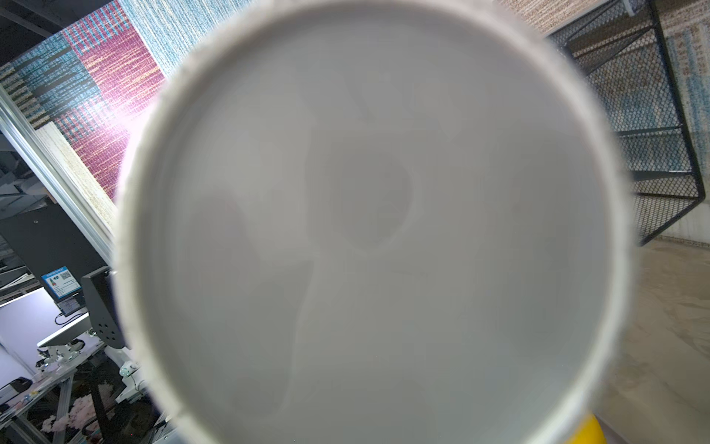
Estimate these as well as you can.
Looking at this photo, is the surface at (x=337, y=404) farther from the camera than the surface at (x=91, y=106)?
No
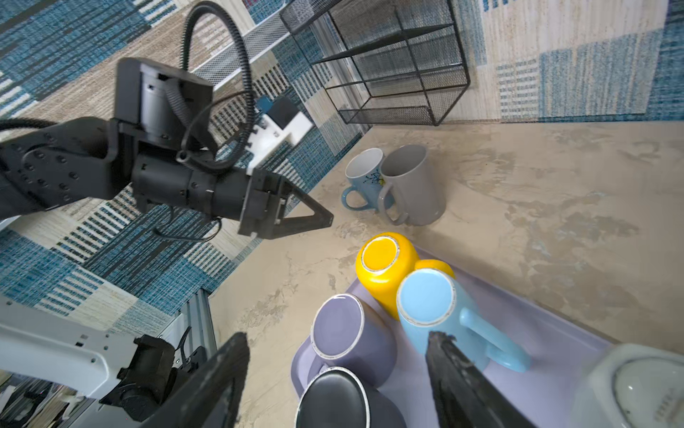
Looking at this photo, is the surface at (x=460, y=331) farther from the camera than the surface at (x=302, y=346)?
No
